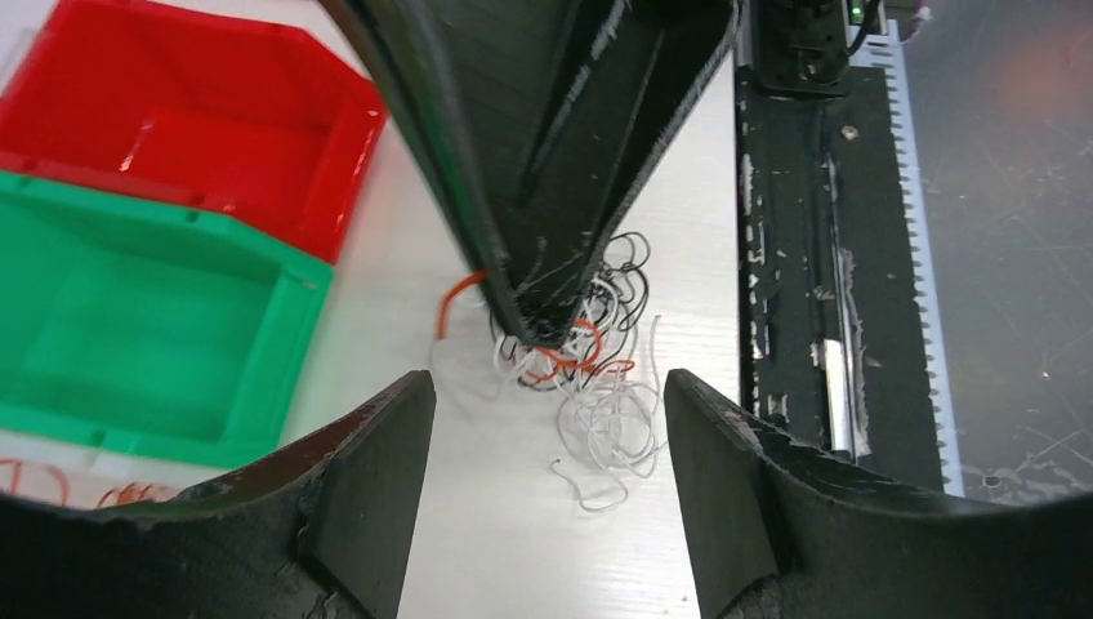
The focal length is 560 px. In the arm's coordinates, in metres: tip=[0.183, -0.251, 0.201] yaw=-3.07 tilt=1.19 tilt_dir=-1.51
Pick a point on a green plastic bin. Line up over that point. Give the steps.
Green plastic bin: pixel (161, 303)
Where the gripper would land: (548, 380)
Error right in the image ≈ -0.240 m
Error up in the image ≈ 0.084 m
Image right, in the arm's axes = (cos(yaw), sin(yaw)) = (cos(-3.07), sin(-3.07)) = (-0.997, -0.072)
Image up, in the arm's axes = (-sin(yaw), cos(yaw)) = (0.072, -0.997)
Move = error right * image right + error up * image up = -0.240 * (-0.997, -0.072) + 0.084 * (0.072, -0.997) = (0.245, -0.066) m
New position = tip + move = (0.183, -0.251) + (0.245, -0.066) = (0.428, -0.317) m
Length of the move = sqrt(0.245^2 + (-0.066)^2) = 0.254 m
Already lined up (within 0.02 m)? 0.254 >= 0.02, so no
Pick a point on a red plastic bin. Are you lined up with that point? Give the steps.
Red plastic bin: pixel (175, 106)
Where the gripper would land: (548, 380)
Error right in the image ≈ -0.256 m
Error up in the image ≈ 0.225 m
Image right, in the arm's axes = (cos(yaw), sin(yaw)) = (cos(-3.07), sin(-3.07)) = (-0.997, -0.072)
Image up, in the arm's axes = (-sin(yaw), cos(yaw)) = (0.072, -0.997)
Move = error right * image right + error up * image up = -0.256 * (-0.997, -0.072) + 0.225 * (0.072, -0.997) = (0.271, -0.206) m
New position = tip + move = (0.183, -0.251) + (0.271, -0.206) = (0.454, -0.457) m
Length of the move = sqrt(0.271^2 + (-0.206)^2) = 0.340 m
Lined up (within 0.02 m)? 0.340 >= 0.02, so no
